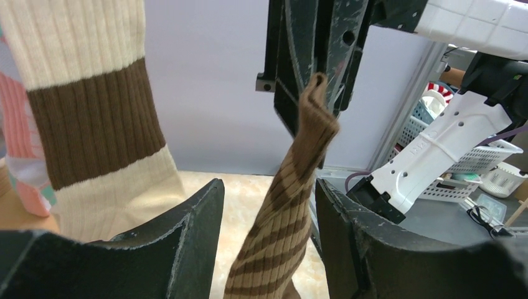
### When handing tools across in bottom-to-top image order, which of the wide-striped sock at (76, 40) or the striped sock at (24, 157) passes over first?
the striped sock

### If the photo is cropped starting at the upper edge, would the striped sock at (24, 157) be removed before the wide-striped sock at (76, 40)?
no

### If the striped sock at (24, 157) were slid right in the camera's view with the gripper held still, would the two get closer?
yes

